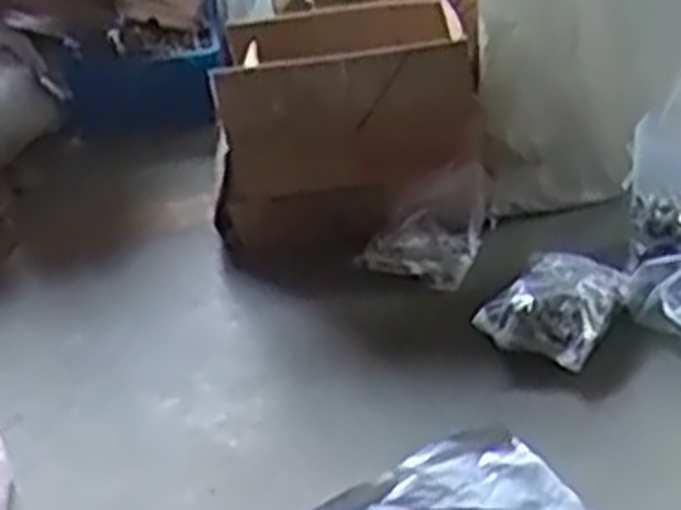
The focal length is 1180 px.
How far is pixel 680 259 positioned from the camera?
4.517ft

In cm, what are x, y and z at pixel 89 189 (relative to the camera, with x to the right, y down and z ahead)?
(-44.1, -11.5, 211.4)

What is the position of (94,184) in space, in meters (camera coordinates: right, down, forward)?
(-0.430, -0.124, 2.108)

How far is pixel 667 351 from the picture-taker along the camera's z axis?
1.261m

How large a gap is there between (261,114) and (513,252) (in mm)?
380

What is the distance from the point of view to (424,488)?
1.159 metres

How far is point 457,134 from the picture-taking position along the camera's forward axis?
61.18 inches

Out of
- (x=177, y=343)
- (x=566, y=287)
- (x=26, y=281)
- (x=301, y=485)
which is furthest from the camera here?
(x=26, y=281)

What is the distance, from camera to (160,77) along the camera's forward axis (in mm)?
1968

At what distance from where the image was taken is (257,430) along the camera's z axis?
1.311 meters

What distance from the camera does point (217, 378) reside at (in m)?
1.406

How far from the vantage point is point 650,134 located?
1405 mm

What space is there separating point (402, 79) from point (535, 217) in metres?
0.308

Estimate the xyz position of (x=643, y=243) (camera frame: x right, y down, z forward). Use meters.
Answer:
(0.376, -0.015, 1.437)

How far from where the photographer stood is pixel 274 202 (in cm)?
158.2

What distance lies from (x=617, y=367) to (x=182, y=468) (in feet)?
1.589

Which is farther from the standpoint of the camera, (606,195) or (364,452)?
(606,195)

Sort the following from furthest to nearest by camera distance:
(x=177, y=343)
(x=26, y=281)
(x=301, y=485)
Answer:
1. (x=26, y=281)
2. (x=177, y=343)
3. (x=301, y=485)

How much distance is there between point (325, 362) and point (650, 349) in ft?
1.283

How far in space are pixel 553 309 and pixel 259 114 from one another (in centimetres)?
48.6

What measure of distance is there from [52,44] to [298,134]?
0.713m

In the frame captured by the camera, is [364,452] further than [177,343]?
No

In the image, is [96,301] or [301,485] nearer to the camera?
[301,485]
